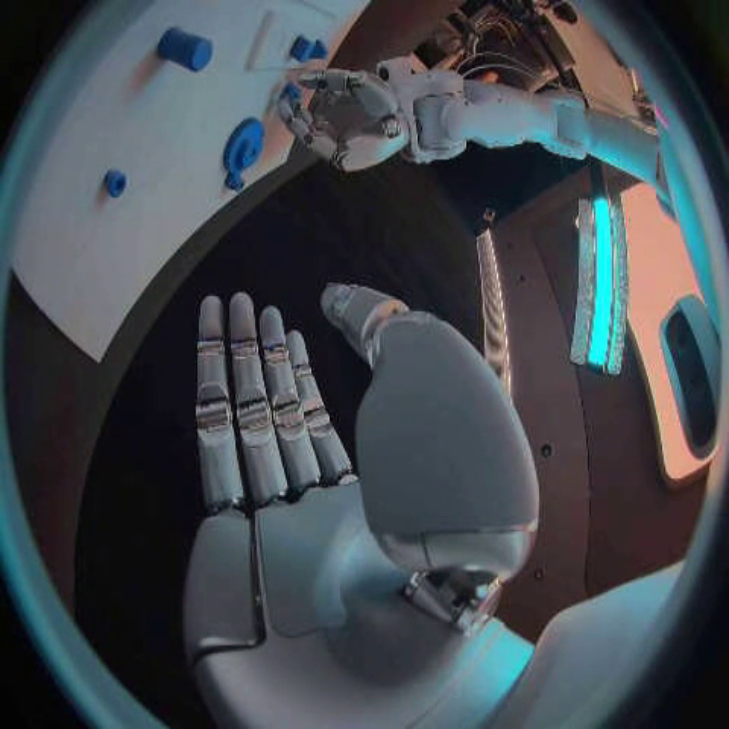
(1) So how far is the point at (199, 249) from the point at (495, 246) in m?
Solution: 2.91 meters
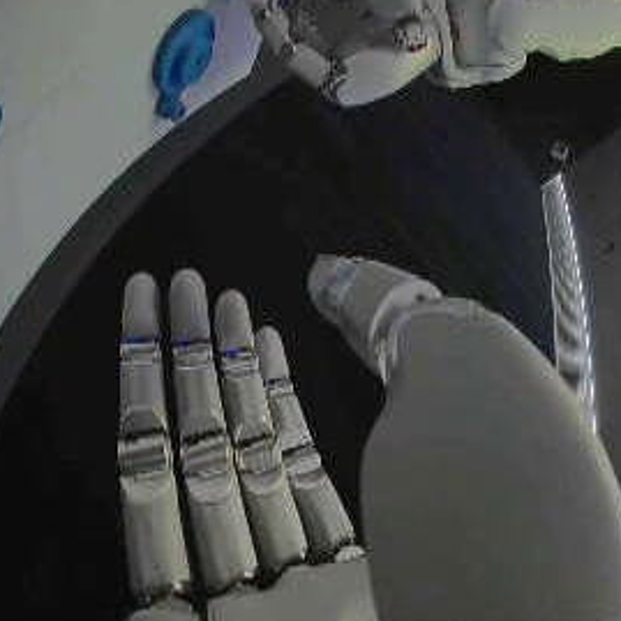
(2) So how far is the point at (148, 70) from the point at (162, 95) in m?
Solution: 0.03 meters
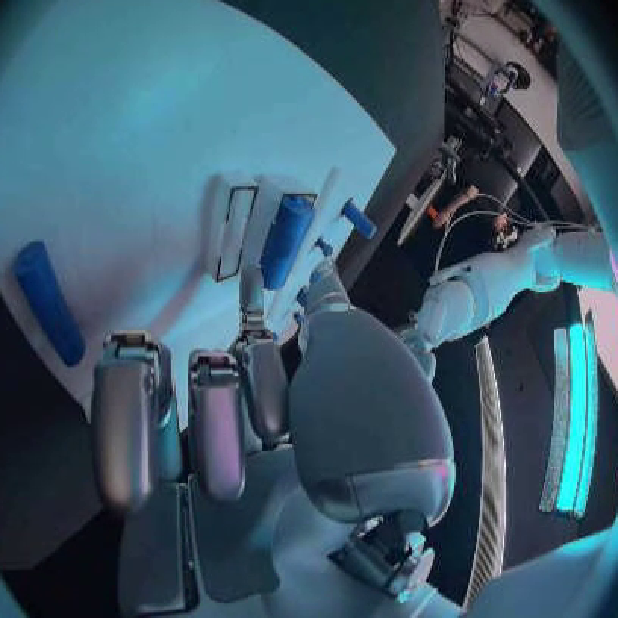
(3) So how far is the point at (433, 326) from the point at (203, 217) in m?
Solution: 0.38 meters
